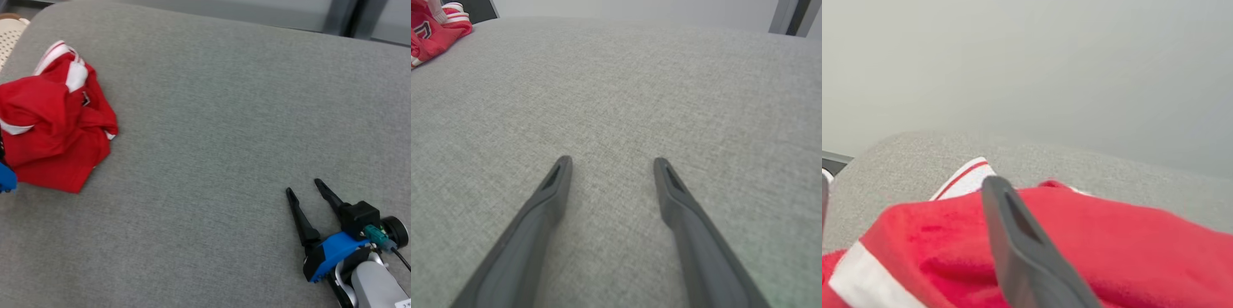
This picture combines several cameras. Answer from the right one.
Pick the farther one: the spot at (873,44) or the spot at (842,126). Use a full sentence.
Of the two, the spot at (873,44) and the spot at (842,126), the farther is the spot at (842,126).
Pick the farther one: the spot at (862,2) or the spot at (1003,199). Use a full sentence.
Of the two, the spot at (862,2) and the spot at (1003,199), the farther is the spot at (862,2).
Pick the farther one: the spot at (1183,8) or the spot at (875,200). Use a full sentence.
Of the two, the spot at (1183,8) and the spot at (875,200), the farther is the spot at (1183,8).
Tell me the distance from the viewpoint to the spot at (909,274). Use a full sentence.
The spot at (909,274) appears at a camera distance of 5.6 inches.
What's the distance between the spot at (873,44) and the spot at (909,274)? Use a full sentence.
In the real scene, the spot at (873,44) and the spot at (909,274) are separated by 25.0 inches, point to point.
Now find how far the spot at (842,126) is from the spot at (875,200). Use a full sentence.
From the spot at (875,200) to the spot at (842,126) it is 22.0 inches.
Could you work out the distance between the spot at (862,2) and the spot at (1183,8)? Use a full sentence.
The spot at (862,2) and the spot at (1183,8) are 18.6 inches apart.
